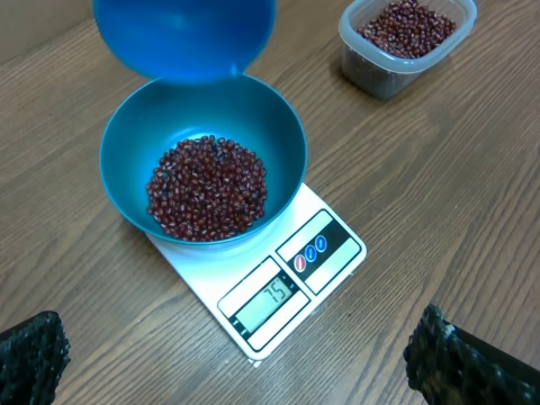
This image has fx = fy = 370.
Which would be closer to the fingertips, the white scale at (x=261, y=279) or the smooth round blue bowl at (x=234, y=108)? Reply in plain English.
Go with the white scale.
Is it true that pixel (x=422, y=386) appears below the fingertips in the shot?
Yes.
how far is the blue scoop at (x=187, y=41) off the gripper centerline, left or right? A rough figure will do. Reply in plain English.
3 centimetres to the left, approximately.
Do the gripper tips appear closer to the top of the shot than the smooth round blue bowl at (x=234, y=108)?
No.
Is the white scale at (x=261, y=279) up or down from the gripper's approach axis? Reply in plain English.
It's down.
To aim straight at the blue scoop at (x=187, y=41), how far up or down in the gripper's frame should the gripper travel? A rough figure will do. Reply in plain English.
About 6 centimetres up.
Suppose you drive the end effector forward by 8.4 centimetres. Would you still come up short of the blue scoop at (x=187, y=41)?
yes
